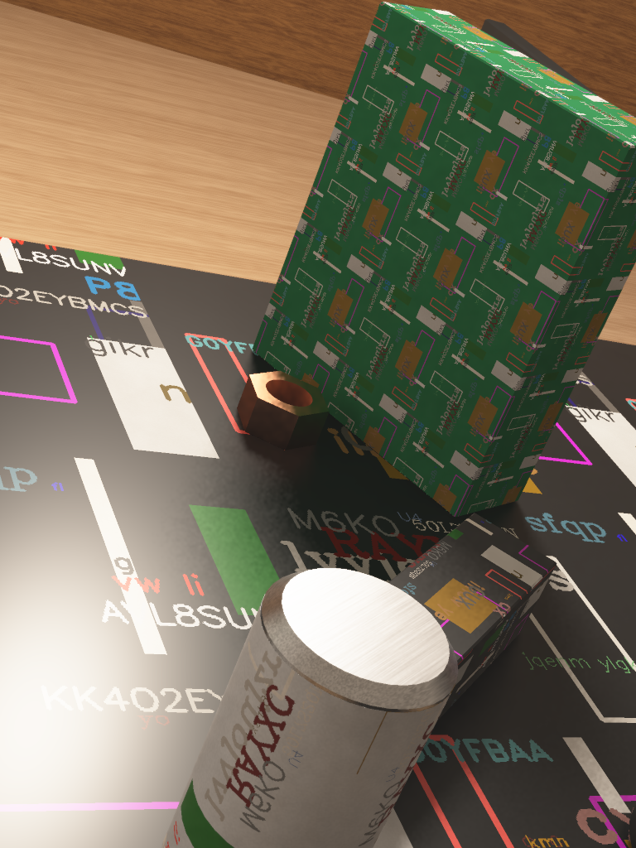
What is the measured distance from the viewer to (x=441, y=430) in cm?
70.9

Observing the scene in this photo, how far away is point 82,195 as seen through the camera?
8.412ft

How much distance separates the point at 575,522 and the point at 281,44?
3.05 meters

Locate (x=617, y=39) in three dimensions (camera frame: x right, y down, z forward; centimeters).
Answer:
(79.2, -101.8, 379.7)

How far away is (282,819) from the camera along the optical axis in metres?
0.36

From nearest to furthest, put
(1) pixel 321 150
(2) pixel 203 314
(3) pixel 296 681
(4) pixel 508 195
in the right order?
(3) pixel 296 681, (4) pixel 508 195, (2) pixel 203 314, (1) pixel 321 150

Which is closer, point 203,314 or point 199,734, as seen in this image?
point 199,734

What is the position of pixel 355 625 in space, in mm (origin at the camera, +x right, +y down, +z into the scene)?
(9, 50, 359)

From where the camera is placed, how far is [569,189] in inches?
25.31

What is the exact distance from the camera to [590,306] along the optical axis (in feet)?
2.23

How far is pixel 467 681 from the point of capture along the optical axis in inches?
22.74

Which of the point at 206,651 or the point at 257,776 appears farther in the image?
the point at 206,651

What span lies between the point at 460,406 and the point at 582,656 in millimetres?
136

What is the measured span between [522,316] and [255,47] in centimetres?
309.1

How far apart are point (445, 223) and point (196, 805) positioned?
384 millimetres

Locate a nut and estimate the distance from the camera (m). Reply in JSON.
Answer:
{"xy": [282, 410], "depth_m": 0.701}

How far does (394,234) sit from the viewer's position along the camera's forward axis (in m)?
0.71

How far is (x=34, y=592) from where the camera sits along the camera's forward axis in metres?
0.55
